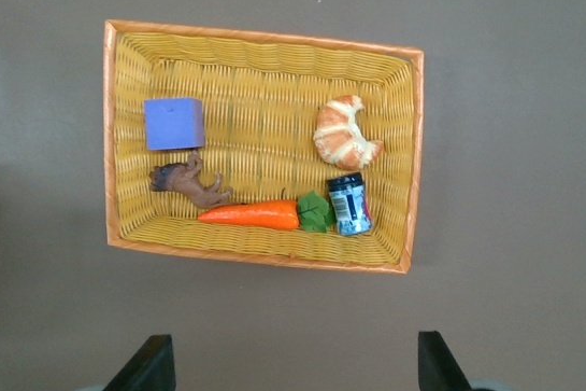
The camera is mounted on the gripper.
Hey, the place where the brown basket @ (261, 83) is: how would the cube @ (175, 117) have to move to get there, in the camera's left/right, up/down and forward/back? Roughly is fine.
right: 10 cm, up: 6 cm, forward: 6 cm
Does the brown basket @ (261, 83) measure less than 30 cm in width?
no
